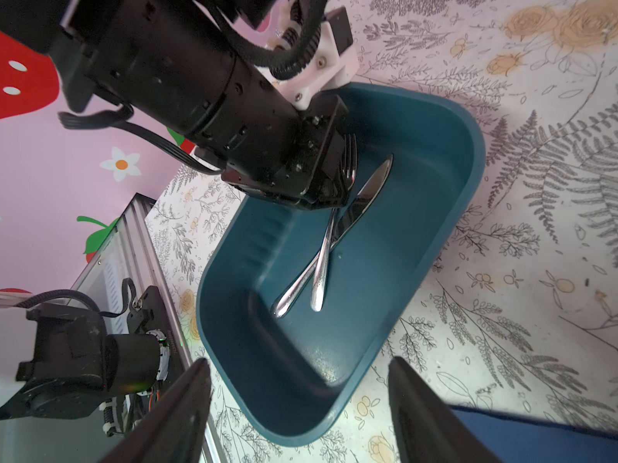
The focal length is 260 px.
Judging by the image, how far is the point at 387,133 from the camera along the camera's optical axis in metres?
0.241

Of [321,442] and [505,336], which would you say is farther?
[321,442]

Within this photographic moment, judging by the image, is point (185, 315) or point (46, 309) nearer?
point (46, 309)

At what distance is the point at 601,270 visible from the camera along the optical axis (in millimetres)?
165

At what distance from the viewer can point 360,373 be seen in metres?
0.153

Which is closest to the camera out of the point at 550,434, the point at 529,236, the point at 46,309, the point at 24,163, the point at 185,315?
the point at 550,434

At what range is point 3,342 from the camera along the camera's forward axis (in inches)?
7.87

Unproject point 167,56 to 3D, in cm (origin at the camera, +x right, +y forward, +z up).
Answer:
(-6.0, 10.7, 7.0)

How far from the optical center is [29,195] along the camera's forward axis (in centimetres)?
40.2

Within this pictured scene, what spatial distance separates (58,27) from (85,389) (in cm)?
28.4

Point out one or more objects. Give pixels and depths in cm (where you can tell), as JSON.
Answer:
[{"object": "knife", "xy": [372, 184], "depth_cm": 24.8}, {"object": "fork", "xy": [320, 281], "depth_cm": 24.6}, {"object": "teal tray", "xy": [450, 208]}]

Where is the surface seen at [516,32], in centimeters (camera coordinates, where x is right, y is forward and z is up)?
(17.8, 22.7, 16.0)

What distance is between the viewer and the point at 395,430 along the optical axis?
0.089m

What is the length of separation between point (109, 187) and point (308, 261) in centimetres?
43.2

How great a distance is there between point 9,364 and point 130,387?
0.117 metres

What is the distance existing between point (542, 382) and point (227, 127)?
0.232 metres

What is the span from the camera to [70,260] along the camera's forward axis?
50.0cm

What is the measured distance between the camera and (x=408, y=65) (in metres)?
0.272
